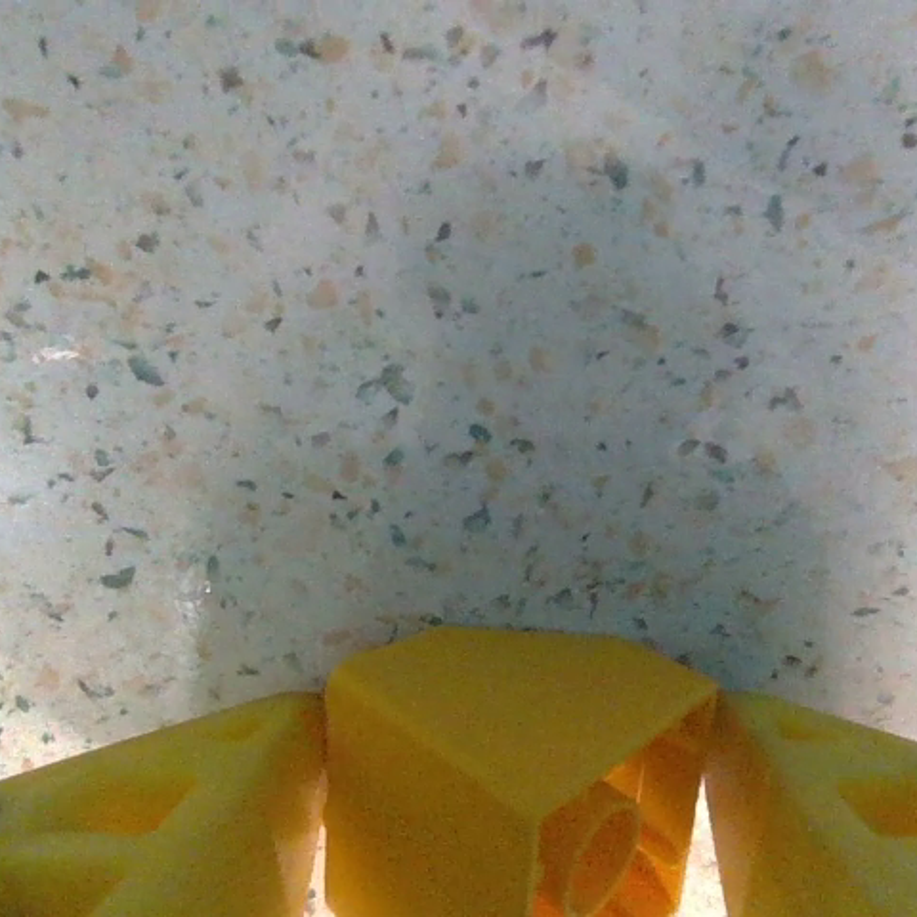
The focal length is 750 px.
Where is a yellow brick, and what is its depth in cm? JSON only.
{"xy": [503, 736], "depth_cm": 6.9}
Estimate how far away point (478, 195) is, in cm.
7.8
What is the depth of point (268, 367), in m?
0.083
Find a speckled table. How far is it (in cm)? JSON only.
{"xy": [503, 289], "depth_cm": 8.0}
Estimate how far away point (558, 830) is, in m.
0.070
